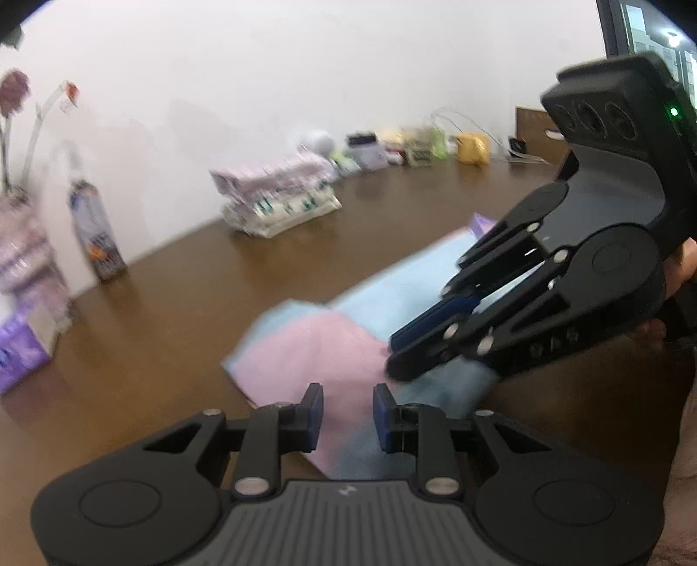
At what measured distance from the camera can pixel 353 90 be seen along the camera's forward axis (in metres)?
0.736

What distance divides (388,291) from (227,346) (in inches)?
5.90

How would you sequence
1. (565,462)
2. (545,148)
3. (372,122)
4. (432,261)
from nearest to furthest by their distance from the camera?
(565,462) < (432,261) < (372,122) < (545,148)

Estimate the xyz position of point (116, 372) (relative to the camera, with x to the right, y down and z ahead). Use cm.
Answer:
(-22.9, 5.7, 25.6)

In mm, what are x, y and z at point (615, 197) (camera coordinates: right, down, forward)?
(109, -48, 92)

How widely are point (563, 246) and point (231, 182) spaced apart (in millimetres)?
441

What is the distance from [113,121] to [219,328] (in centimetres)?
50.3

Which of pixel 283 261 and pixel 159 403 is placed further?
pixel 283 261

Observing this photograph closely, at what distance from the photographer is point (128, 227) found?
50.9cm

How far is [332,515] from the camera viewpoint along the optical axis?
0.052m

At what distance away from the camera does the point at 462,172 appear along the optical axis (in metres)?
0.671

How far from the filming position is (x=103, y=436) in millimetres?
192

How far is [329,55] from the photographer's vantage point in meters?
0.642

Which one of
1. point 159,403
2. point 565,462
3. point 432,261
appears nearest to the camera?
point 565,462

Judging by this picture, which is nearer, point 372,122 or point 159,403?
point 159,403

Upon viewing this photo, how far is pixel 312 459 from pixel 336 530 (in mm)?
123

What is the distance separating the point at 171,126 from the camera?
0.491 m

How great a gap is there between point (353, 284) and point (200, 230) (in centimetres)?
41.6

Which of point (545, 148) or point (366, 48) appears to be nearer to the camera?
point (366, 48)

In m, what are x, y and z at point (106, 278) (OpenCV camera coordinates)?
(-0.435, -0.066, 0.460)

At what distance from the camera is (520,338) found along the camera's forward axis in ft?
0.311

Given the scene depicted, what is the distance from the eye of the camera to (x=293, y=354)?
20.4 centimetres

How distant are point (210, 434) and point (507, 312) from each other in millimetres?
107
